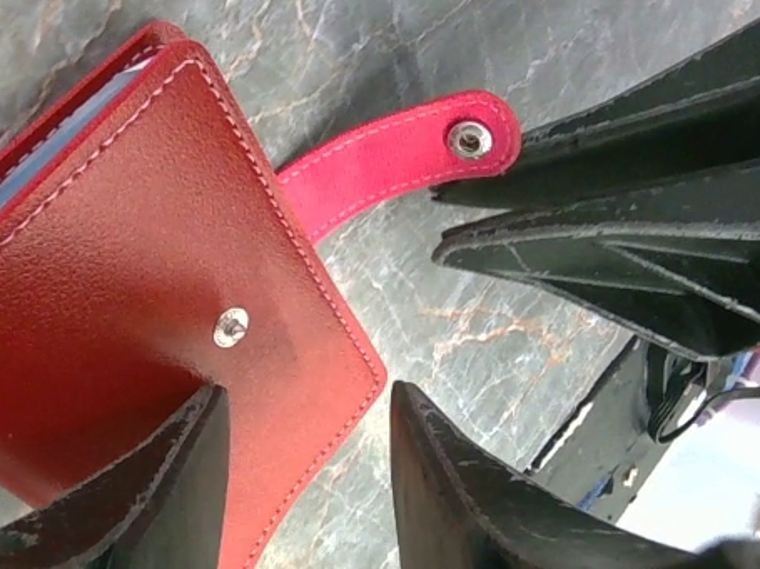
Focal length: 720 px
the red wallet seen at [109, 281] L/R	left
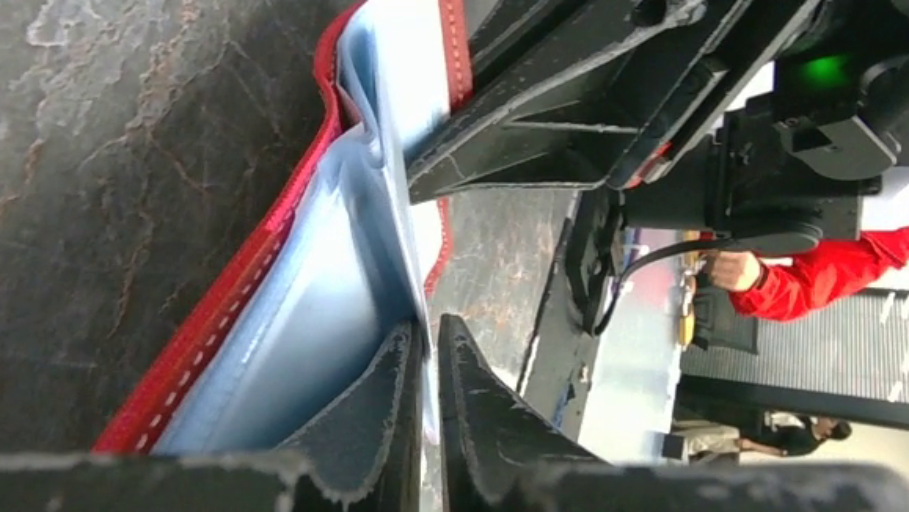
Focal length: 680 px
the red wallet seen at [135, 429] L/R	left
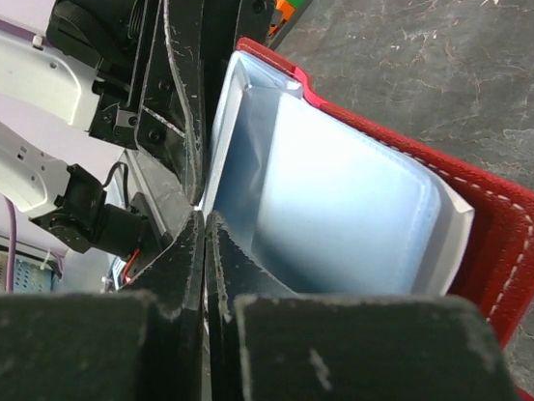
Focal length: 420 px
the red wallet seen at [520, 228] L/R	right
